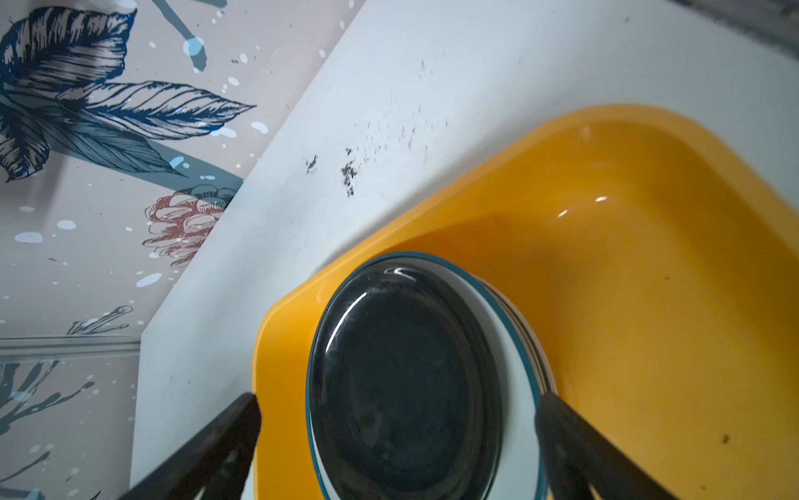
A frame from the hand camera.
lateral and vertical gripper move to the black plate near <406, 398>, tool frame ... 1 centimeter to the right, 8 centimeters down
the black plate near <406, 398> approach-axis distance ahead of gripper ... 6 centimeters
